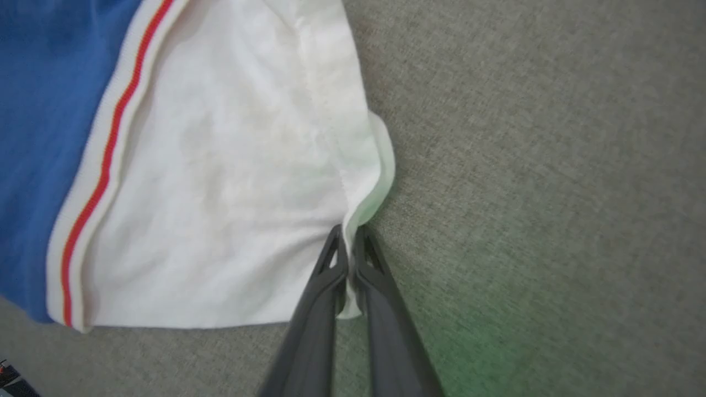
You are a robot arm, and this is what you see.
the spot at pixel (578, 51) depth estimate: 102 mm.
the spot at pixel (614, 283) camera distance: 90 mm.
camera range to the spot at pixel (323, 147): 95 mm.
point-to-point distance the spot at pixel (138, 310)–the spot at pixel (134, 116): 74 mm.
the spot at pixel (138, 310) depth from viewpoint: 101 mm.
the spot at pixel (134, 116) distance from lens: 102 mm.
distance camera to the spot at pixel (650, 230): 91 mm.
